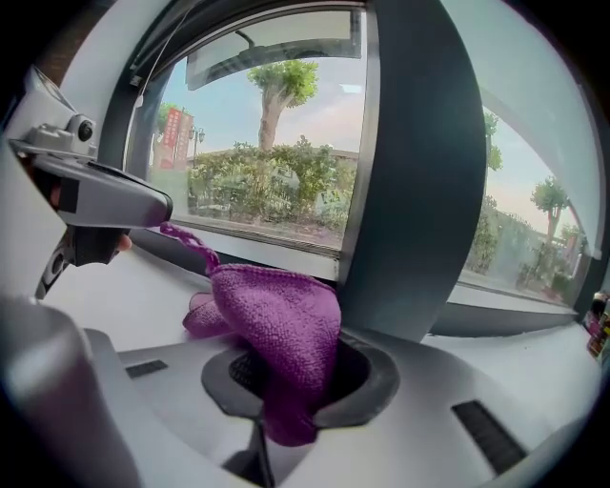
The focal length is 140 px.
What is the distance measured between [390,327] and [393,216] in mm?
74

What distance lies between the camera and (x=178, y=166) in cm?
29.0

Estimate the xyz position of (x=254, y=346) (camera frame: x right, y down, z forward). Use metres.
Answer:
(-0.027, 0.052, 0.066)

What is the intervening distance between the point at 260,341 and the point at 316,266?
4.19 inches

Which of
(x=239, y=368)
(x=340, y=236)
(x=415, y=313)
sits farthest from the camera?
(x=340, y=236)

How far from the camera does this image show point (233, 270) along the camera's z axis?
81 mm

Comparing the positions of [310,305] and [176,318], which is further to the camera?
[176,318]

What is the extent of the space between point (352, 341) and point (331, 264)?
107 mm

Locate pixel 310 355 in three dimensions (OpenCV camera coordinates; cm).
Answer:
(0.3, 5.5, 6.4)

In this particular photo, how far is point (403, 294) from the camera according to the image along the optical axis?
76 millimetres

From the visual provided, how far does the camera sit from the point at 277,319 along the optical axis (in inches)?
2.77

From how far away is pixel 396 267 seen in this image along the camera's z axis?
0.243 feet

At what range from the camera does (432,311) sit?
7.4 cm

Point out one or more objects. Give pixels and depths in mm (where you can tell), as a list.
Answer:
- purple strand (181, 238)
- post (410, 191): 62 mm
- cloth (282, 324): 69 mm

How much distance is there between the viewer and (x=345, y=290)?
0.086 m

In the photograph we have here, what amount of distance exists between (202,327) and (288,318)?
3.52 inches

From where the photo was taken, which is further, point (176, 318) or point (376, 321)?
point (176, 318)

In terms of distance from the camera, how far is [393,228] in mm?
70
